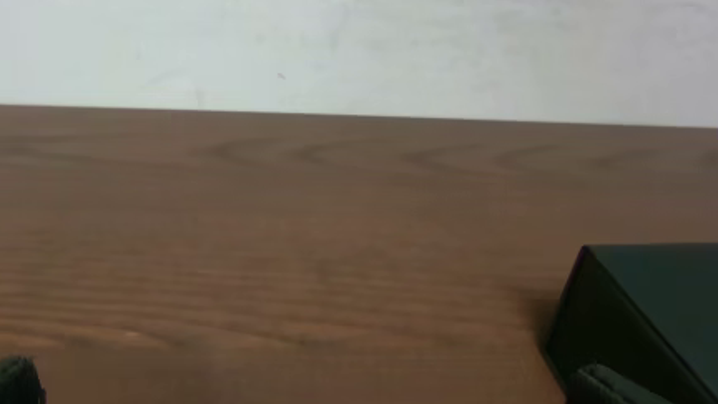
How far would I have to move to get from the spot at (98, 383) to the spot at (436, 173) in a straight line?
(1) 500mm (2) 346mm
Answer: 2
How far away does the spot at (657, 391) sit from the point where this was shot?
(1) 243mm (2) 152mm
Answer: 1
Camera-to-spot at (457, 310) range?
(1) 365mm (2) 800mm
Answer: 1
